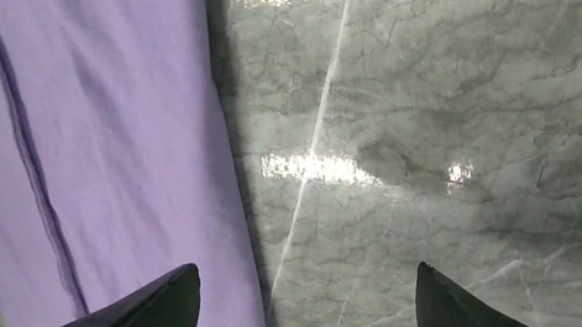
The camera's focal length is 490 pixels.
Give the straight-line distance between the purple fabric located at column 72, row 132 and the tool tip. (Unit: inches) Tell me briefly. -> Straight-line range from the fingertips to the purple fabric located at column 72, row 132: 6.6 inches.
